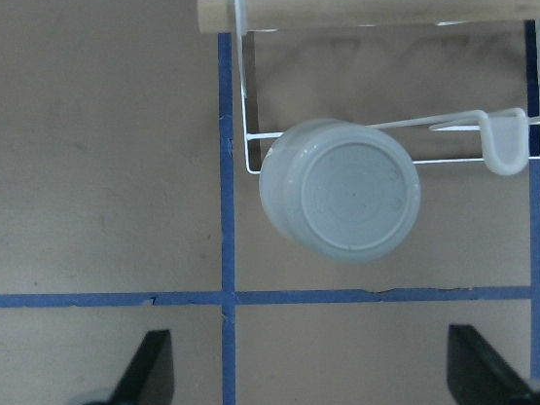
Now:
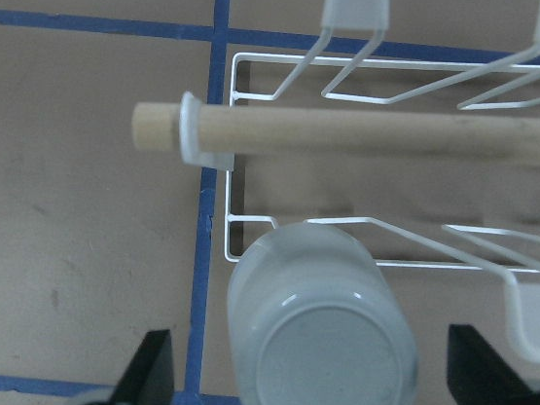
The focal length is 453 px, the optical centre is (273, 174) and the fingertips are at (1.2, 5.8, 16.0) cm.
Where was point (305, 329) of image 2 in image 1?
[334, 162]
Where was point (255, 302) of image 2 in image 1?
[293, 152]
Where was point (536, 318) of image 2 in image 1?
[504, 142]
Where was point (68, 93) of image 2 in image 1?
[94, 41]
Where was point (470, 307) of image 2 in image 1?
[458, 196]
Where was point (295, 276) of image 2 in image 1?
[322, 130]
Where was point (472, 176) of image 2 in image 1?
[452, 85]
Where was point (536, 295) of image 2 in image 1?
[503, 125]
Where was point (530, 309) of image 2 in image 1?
[499, 136]
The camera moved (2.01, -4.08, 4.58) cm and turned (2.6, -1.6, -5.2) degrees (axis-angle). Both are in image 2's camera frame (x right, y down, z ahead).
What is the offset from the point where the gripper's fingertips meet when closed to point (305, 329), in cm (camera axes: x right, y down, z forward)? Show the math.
Match in image 1: (334, 162)
Lens distortion: small
Corrected for the turn = (334, 162) rotated by (-2.6, 1.6, 5.2) degrees = (347, 189)
Shift in y = 189 − 329 = -140 px
Pixels from centre = 189 − 174 = 15 px
Depth = (focal length × move down − pixels from centre × move ahead) ÷ shift = (453 × (-4.08) − 15 × 4.58) ÷ (-140) = (-1848.24 − 68.7) ÷ (-140) = -1916.94 ÷ (-140) = 13.7 cm
Right of the camera = (x − centre x) × depth ÷ focal length = (305 − 273) × 13.7 ÷ 453 = 1.0 cm
Down from the camera = (y − centre y) × depth ÷ focal length = (329 − 174) × 13.7 ÷ 453 = 4.7 cm
Offset = (right, down, depth) − fingertips = (1.0, 4.7, 13.7) − (1.2, 5.8, 16.0) = (-0.2, -1.1, -2.3) cm
If I closed now, would that point be between the fingertips? maybe
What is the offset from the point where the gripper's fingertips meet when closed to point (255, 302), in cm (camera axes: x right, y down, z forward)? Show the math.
Match in image 1: (293, 152)
Lens distortion: small
Corrected for the turn = (293, 152) rotated by (-2.6, 1.6, 5.2) degrees = (307, 175)
Shift in y = 175 − 302 = -127 px
Pixels from centre = 175 − 174 = 1 px
Depth = (focal length × move down − pixels from centre × move ahead) ÷ shift = (453 × (-4.08) − 1 × 4.58) ÷ (-127) = (-1848.24 − 4.58) ÷ (-127) = -1852.82 ÷ (-127) = 14.6 cm
Right of the camera = (x − centre x) × depth ÷ focal length = (255 − 273) × 14.6 ÷ 453 = -0.6 cm
Down from the camera = (y − centre y) × depth ÷ focal length = (302 − 174) × 14.6 ÷ 453 = 4.1 cm
Offset = (right, down, depth) − fingertips = (-0.6, 4.1, 14.6) − (1.2, 5.8, 16.0) = (-1.8, -1.7, -1.4) cm
If I closed now, would that point be between the fingertips? no
